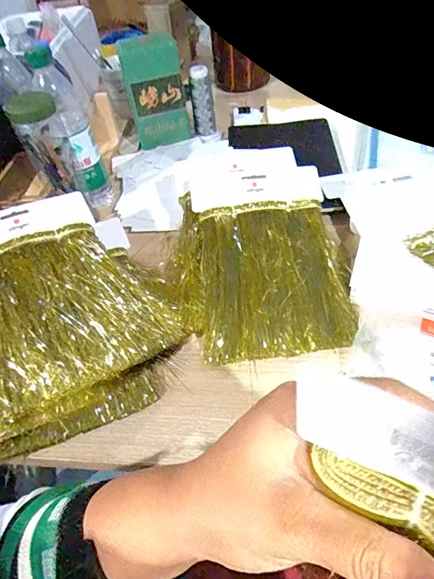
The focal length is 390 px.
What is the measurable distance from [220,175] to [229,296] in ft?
0.56

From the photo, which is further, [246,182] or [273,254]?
[246,182]

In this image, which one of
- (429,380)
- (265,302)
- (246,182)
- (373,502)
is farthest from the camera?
(246,182)

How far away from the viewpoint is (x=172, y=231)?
1.878 ft

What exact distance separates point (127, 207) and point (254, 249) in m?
0.25

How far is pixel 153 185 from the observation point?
62.3cm

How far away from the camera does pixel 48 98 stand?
50.6 centimetres

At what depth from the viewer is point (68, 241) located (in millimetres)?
442

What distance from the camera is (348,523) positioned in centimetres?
14.5

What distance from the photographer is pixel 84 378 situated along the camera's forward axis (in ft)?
1.25

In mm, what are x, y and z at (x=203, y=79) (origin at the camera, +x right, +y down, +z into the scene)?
(-23, -363, 671)

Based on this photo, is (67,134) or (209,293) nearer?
(209,293)

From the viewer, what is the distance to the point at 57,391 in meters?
0.37

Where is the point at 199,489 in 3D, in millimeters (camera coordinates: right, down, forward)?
(-8, 95, 184)

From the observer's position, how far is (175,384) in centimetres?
40.4

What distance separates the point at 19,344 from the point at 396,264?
412 mm

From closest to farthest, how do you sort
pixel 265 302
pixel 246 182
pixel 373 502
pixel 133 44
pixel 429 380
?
pixel 373 502
pixel 429 380
pixel 265 302
pixel 246 182
pixel 133 44

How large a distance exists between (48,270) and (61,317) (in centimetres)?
5.7

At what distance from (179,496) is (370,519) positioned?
3.52 inches

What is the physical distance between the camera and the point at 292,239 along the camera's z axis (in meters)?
0.45

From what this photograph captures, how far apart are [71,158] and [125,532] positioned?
1.588 feet

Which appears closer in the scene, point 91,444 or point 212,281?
point 91,444

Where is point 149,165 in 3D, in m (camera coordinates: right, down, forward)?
(-0.117, -0.215, 0.669)
